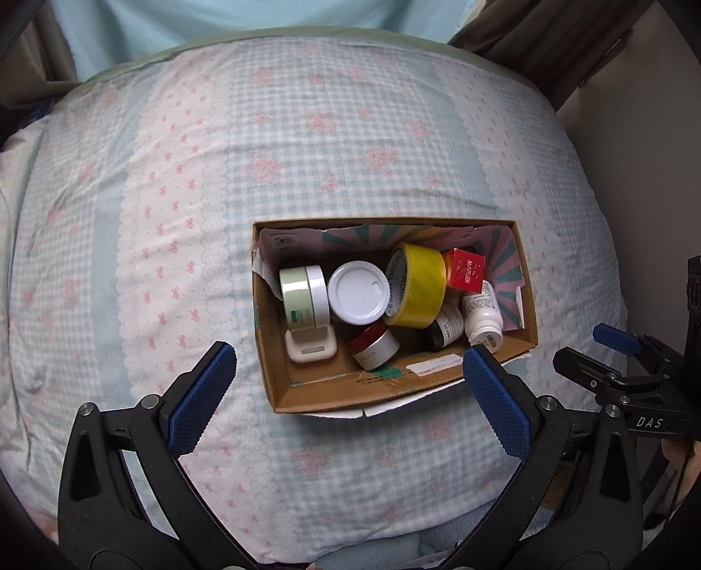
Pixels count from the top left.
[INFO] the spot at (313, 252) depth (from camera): 31 cm
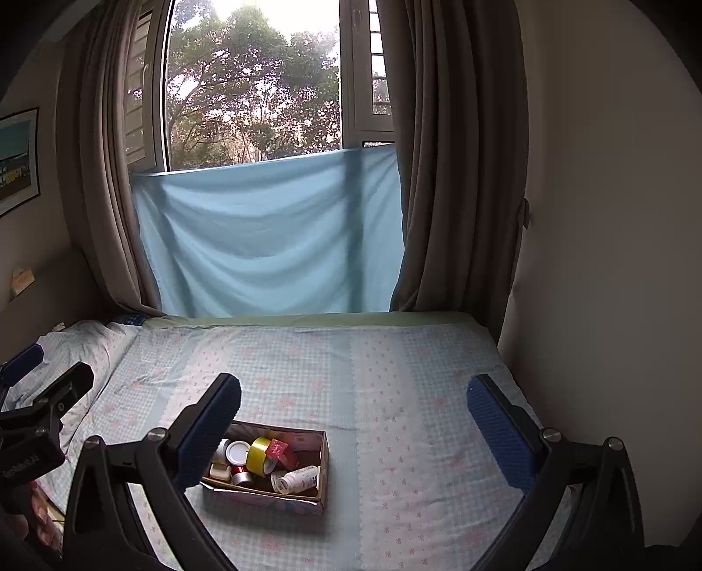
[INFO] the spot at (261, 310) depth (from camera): 130 cm
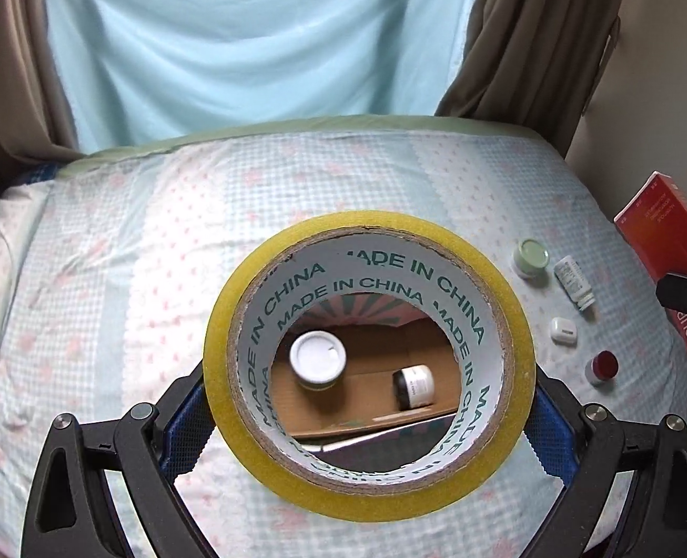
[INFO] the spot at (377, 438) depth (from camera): 39 cm
